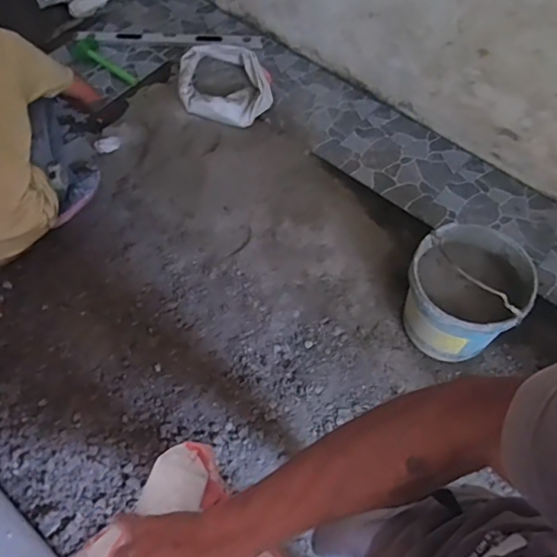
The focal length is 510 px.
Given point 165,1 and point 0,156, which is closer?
point 0,156

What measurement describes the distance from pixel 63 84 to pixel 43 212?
0.377 m

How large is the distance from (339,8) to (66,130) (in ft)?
3.463

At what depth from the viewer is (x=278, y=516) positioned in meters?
0.419

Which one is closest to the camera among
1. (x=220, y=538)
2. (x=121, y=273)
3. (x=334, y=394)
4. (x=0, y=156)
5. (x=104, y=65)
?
(x=220, y=538)

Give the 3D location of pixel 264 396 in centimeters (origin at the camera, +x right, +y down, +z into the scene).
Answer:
(-4.0, 33.6, 145.6)

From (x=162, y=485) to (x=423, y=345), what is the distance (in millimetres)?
1087

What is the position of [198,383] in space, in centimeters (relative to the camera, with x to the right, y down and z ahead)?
(-23.2, 30.3, 147.3)

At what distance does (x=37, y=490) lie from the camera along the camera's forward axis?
1335mm

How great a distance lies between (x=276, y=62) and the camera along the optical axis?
6.443 feet

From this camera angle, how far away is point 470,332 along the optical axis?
124.5cm

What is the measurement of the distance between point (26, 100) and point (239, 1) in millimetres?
1028

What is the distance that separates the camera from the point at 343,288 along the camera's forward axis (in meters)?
1.591

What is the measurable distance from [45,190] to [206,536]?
46.81 inches

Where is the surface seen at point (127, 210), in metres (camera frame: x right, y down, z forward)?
(-0.527, -0.238, 1.775)

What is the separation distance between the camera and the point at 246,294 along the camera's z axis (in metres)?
1.596

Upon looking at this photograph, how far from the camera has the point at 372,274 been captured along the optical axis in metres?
1.620

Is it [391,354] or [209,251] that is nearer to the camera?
[391,354]

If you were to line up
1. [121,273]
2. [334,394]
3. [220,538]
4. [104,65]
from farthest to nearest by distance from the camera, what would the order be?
[104,65]
[121,273]
[334,394]
[220,538]

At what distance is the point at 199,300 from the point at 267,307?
0.213 m

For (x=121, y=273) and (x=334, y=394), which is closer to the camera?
(x=334, y=394)

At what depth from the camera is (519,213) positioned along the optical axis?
5.606 feet

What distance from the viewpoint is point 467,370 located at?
149.1cm
